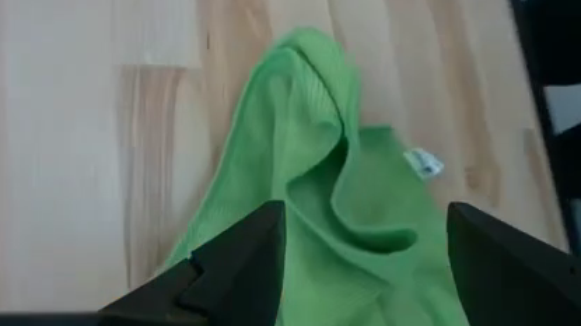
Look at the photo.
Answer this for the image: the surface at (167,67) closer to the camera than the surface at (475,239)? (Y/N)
N
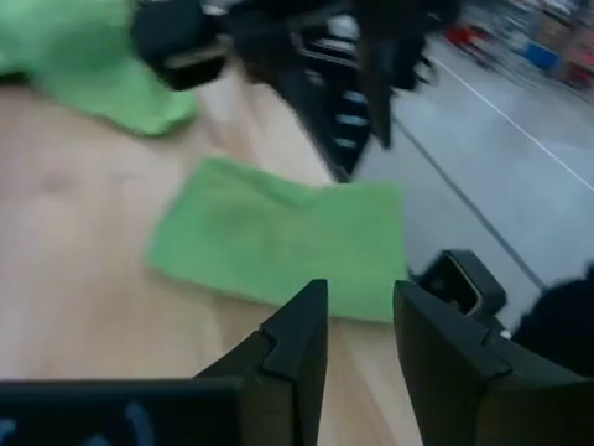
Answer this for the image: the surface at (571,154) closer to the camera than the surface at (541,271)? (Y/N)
N
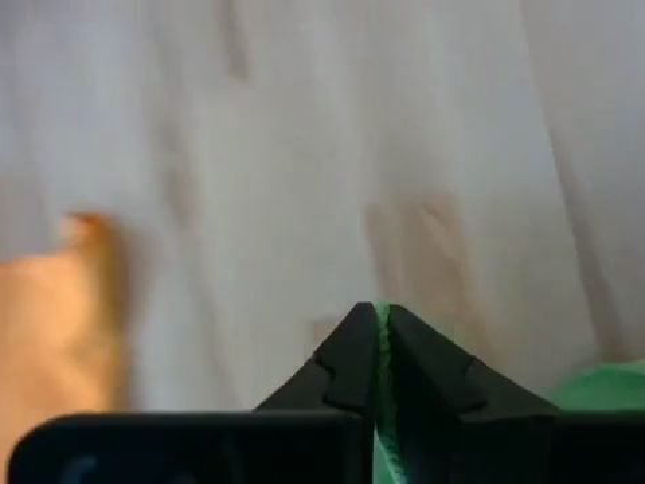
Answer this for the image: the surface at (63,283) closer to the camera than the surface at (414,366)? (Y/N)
N
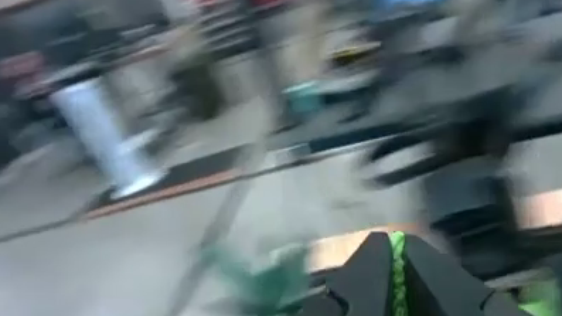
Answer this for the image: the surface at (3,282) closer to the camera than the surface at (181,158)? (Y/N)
Y
